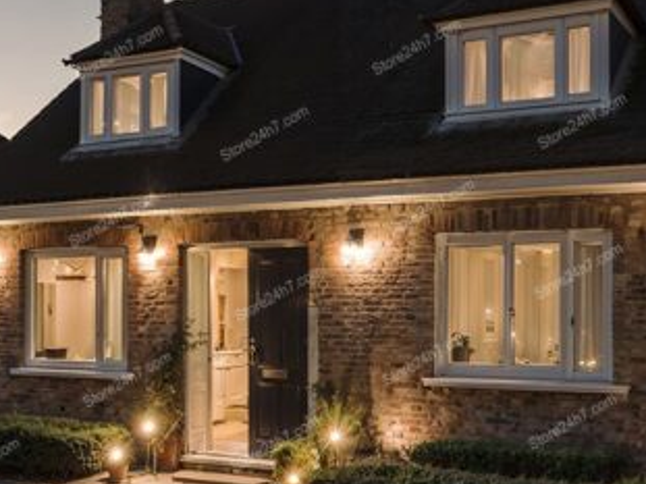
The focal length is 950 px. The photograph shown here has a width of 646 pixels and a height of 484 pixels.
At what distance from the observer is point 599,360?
32.3 ft

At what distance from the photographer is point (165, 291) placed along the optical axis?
12.3 meters

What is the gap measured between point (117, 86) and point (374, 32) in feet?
12.7

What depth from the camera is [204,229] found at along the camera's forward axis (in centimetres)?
1205

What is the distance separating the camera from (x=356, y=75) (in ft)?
42.8

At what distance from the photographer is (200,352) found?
12337mm

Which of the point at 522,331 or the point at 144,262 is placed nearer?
the point at 522,331

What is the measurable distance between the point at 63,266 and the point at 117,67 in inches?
118

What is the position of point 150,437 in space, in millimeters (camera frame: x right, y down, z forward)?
(-2117, 2403, 11665)

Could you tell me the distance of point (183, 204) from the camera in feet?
39.1

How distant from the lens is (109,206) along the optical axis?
40.8 ft

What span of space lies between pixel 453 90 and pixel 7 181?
6.93 meters

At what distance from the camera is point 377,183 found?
34.5ft

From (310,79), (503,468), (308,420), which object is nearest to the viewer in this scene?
(503,468)

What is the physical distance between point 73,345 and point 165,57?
14.2 ft

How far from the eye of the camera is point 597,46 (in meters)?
10.5

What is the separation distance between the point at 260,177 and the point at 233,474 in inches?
142

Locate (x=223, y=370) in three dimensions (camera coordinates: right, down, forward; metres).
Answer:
(-1.43, 1.85, 13.63)

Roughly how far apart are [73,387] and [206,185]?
3.72 meters

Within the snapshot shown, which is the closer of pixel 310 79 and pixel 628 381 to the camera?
pixel 628 381

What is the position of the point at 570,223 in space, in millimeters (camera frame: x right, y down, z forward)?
(2584, -195, 9828)

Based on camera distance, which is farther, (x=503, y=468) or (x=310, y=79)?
(x=310, y=79)

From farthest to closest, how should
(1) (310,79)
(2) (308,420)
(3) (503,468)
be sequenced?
(1) (310,79), (2) (308,420), (3) (503,468)
